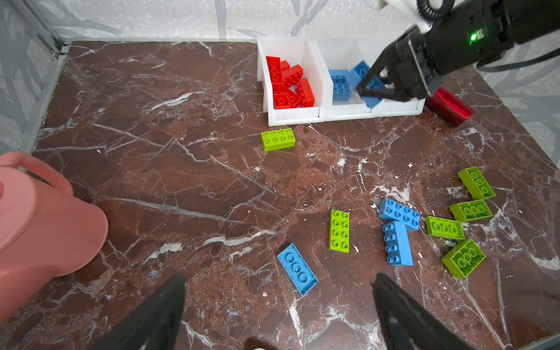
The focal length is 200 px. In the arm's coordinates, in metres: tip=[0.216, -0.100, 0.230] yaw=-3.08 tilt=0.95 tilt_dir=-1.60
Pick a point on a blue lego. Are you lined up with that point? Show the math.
Blue lego: at (393, 212)
Where the gripper would land if lowered vertically: (258, 285)
Gap right in the picture: about 0.237 m
Gap up in the picture: about 0.108 m
Picture right, in the arm's axes = (cos(yaw), sin(yaw)) = (cos(-3.08), sin(-3.08)) = (-0.998, -0.062)
Picture up, in the arm's axes = (-sin(yaw), cos(yaw)) = (0.062, -0.998)
Move = gap right * picture right + gap up * picture up = 0.237 * (-0.998, -0.062) + 0.108 * (0.062, -0.998) = (-0.230, -0.122) m
Target = tip + move = (0.216, -0.100) + (-0.230, -0.122) = (-0.014, -0.222) m
Distance to move = sqrt((-0.230)^2 + (-0.122)^2) = 0.260 m
Lined up (within 0.02 m)? 0.260 >= 0.02, so no
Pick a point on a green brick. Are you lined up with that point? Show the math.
Green brick: at (465, 257)
Where the gripper would land if lowered vertically: (258, 285)
Gap right in the picture: about 0.355 m
Gap up in the picture: about 0.038 m
Picture right, in the arm's axes = (cos(yaw), sin(yaw)) = (cos(-3.08), sin(-3.08)) = (-0.998, -0.062)
Picture up, in the arm's axes = (-sin(yaw), cos(yaw)) = (0.062, -0.998)
Move = gap right * picture right + gap up * picture up = 0.355 * (-0.998, -0.062) + 0.038 * (0.062, -0.998) = (-0.352, -0.060) m
Target = tip + move = (0.216, -0.100) + (-0.352, -0.060) = (-0.136, -0.160) m
Distance to move = sqrt((-0.352)^2 + (-0.060)^2) = 0.357 m
Lined up (within 0.02 m)? 0.357 >= 0.02, so no
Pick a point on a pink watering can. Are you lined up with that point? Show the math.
Pink watering can: at (53, 229)
Where the gripper would land if lowered vertically: (258, 285)
Gap right in the picture: about -0.230 m
Gap up in the picture: about 0.054 m
Picture right, in the arm's axes = (cos(yaw), sin(yaw)) = (cos(-3.08), sin(-3.08)) = (-0.998, -0.062)
Picture up, in the arm's axes = (-sin(yaw), cos(yaw)) = (0.062, -0.998)
Move = gap right * picture right + gap up * picture up = -0.230 * (-0.998, -0.062) + 0.054 * (0.062, -0.998) = (0.233, -0.040) m
Target = tip + move = (0.216, -0.100) + (0.233, -0.040) = (0.449, -0.140) m
Distance to move = sqrt(0.233^2 + (-0.040)^2) = 0.236 m
Lined up (within 0.02 m)? 0.236 >= 0.02, so no
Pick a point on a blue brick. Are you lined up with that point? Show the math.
Blue brick: at (300, 274)
Where the gripper would land if lowered vertically: (258, 285)
Gap right in the picture: about 0.063 m
Gap up in the picture: about 0.015 m
Picture right, in the arm's axes = (cos(yaw), sin(yaw)) = (cos(-3.08), sin(-3.08)) = (-0.998, -0.062)
Picture up, in the arm's axes = (-sin(yaw), cos(yaw)) = (0.062, -0.998)
Move = gap right * picture right + gap up * picture up = 0.063 * (-0.998, -0.062) + 0.015 * (0.062, -0.998) = (-0.062, -0.019) m
Target = tip + move = (0.216, -0.100) + (-0.062, -0.019) = (0.154, -0.119) m
Distance to move = sqrt((-0.062)^2 + (-0.019)^2) = 0.065 m
Lined up (within 0.02 m)? 0.065 >= 0.02, so no
